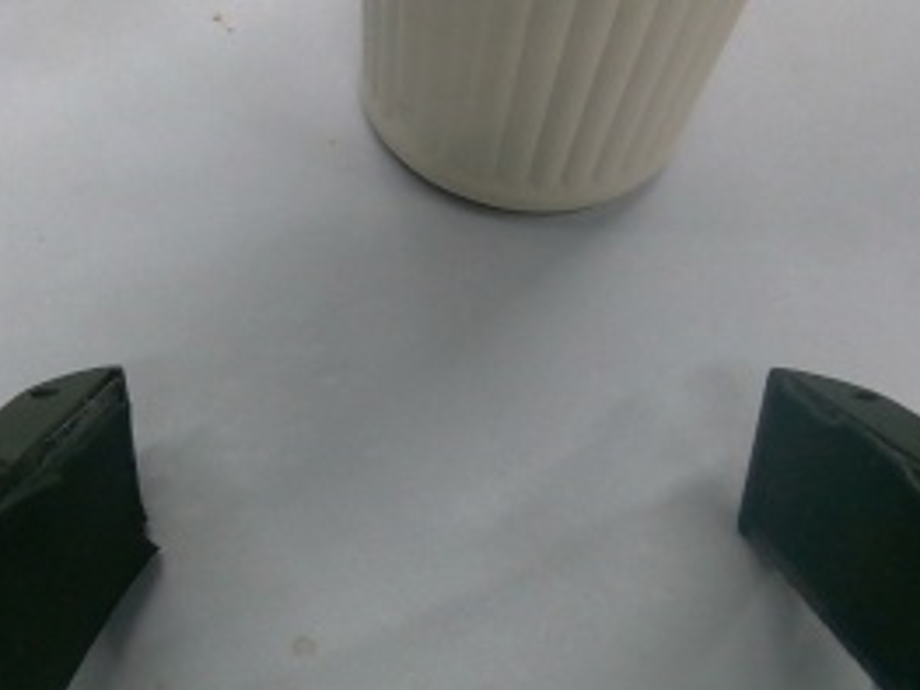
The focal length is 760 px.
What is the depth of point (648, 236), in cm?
12.4
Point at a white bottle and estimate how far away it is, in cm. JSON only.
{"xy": [533, 96], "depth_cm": 10.5}
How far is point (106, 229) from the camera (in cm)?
12.1
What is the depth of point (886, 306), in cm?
12.0
